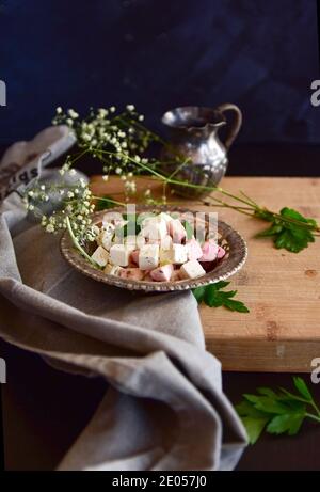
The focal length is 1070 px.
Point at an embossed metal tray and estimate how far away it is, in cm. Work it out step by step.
Pixel: (207, 279)
Edge pixels: (64, 257), (245, 257)
Size in pixels = 245 - 64 = 181 px
True size ≈ 18.6 cm
Depth = focal length * true size / size in pixels = 1070 * 18.6 / 181 = 110.0 cm
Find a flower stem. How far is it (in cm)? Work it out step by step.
Pixel: (78, 243)
Edge pixels: (66, 218), (96, 267)
Size in pixels = sqrt((96 - 66)^2 + (267 - 218)^2) = 57 px
True size ≈ 5.9 cm
Depth = focal length * true size / size in pixels = 1070 * 5.9 / 57 = 110.8 cm
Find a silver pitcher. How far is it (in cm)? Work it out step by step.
Pixel: (198, 146)
Edge pixels: (182, 194), (210, 108)
Size in pixels = sqrt((210 - 182)^2 + (194 - 108)^2) = 90 px
True size ≈ 11.3 cm
Depth = focal length * true size / size in pixels = 1070 * 11.3 / 90 = 134.3 cm
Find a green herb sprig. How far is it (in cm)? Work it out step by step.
Pixel: (219, 297)
Edge pixels: (193, 289), (248, 308)
Size in pixels = sqrt((248 - 193)^2 + (308 - 289)^2) = 58 px
True size ≈ 5.9 cm
Depth = focal length * true size / size in pixels = 1070 * 5.9 / 58 = 108.8 cm
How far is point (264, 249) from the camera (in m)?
1.21
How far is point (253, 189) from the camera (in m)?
1.39
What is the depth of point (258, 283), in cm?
114.3
